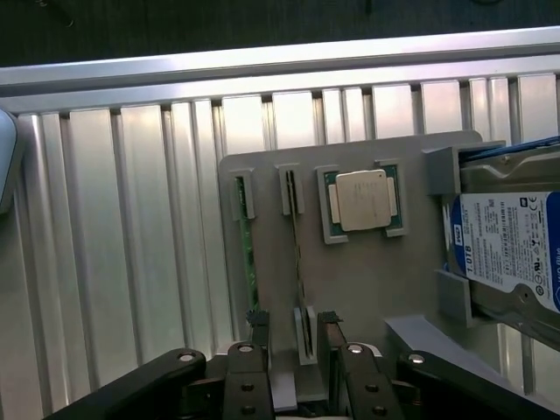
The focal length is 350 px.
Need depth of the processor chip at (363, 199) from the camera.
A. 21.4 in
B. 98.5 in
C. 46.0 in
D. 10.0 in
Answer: D
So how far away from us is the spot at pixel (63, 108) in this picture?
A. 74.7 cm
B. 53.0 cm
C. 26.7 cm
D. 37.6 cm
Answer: C
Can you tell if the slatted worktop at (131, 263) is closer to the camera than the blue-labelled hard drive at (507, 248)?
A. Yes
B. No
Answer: B
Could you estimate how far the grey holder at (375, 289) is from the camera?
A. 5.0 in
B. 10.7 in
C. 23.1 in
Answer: B
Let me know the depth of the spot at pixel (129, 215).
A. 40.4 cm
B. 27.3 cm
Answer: B
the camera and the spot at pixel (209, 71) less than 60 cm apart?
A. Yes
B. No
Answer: A
